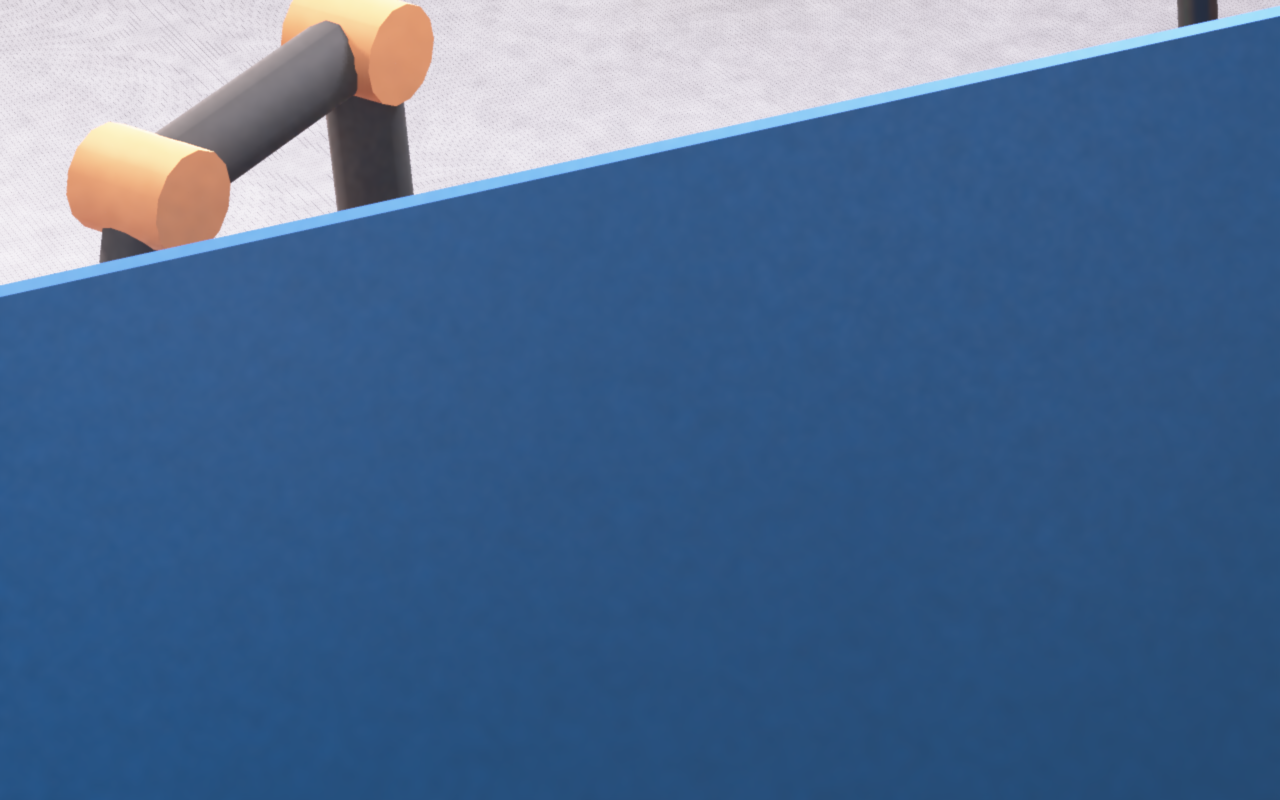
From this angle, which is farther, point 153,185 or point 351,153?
point 351,153

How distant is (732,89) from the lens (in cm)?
612.8

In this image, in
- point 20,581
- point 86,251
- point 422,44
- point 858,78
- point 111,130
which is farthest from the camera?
point 858,78

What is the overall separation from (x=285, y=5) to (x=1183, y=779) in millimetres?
3359

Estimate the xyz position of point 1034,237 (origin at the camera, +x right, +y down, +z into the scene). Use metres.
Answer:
(0.366, -0.151, 3.174)

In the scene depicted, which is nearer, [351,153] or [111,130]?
[111,130]

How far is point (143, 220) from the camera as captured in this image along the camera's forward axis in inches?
118.33

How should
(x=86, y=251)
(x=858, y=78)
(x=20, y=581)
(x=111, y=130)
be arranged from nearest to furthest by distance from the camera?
(x=20, y=581)
(x=111, y=130)
(x=86, y=251)
(x=858, y=78)

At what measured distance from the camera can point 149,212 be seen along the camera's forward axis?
9.840 ft

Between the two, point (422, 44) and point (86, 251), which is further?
point (86, 251)

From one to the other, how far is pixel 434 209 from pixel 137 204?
1.005 feet

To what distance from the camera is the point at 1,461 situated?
2.776m

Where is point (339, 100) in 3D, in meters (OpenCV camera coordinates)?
(-0.281, -0.280, 3.204)

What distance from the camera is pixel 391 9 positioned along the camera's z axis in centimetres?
320.6

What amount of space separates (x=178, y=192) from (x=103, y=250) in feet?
0.328

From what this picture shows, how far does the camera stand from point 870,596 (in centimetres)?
327.5

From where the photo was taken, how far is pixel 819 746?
3330 millimetres

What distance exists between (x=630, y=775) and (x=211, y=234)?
2.131 feet

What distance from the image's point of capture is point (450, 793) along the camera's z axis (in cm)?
314.3

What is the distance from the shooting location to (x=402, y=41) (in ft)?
10.595

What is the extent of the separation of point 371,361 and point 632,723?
0.507 m

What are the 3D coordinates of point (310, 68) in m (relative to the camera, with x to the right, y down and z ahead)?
(-0.305, -0.307, 3.168)

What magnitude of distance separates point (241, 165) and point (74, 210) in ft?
0.515
